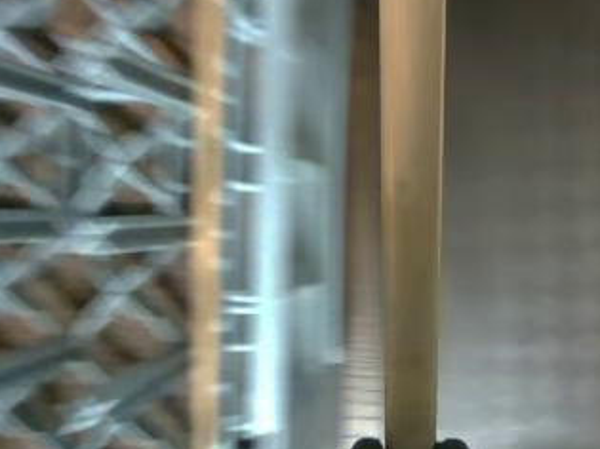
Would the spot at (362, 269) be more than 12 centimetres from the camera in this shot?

Yes.

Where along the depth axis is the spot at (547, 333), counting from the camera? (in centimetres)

24.7 centimetres.

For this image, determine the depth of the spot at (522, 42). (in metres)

0.244 metres.

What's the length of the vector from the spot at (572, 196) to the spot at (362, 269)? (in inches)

3.6 inches.

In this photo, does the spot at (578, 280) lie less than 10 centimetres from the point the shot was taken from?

No.

